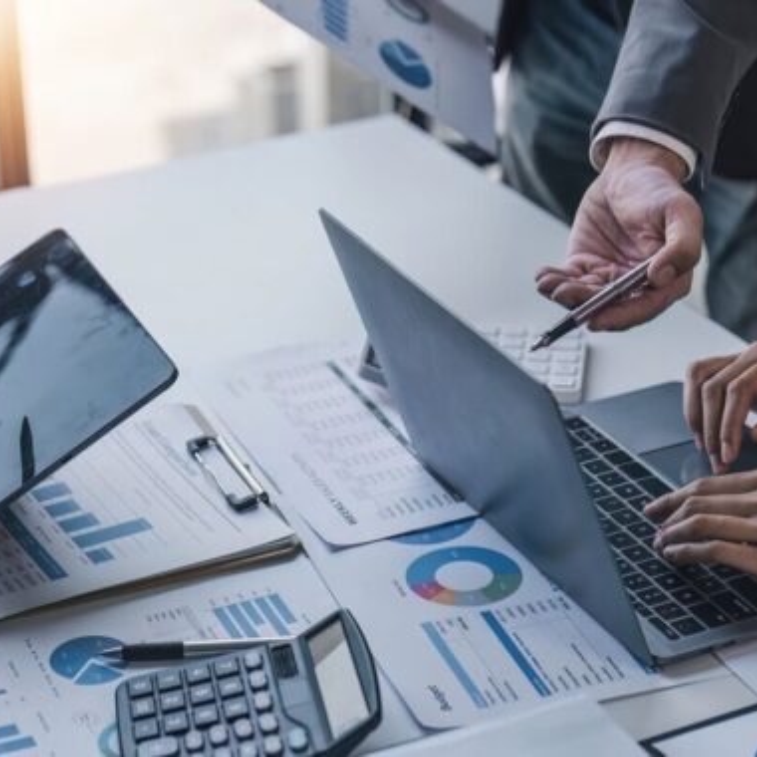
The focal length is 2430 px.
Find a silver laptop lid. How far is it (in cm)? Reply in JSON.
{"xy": [489, 433], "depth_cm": 140.3}
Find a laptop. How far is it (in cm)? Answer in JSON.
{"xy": [560, 471], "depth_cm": 132.9}
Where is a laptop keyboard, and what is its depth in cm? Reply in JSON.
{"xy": [646, 566], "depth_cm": 140.9}
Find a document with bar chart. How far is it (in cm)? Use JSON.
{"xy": [38, 540], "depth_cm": 146.1}
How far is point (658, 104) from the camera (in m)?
1.715
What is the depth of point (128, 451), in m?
1.549
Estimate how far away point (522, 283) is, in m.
1.782
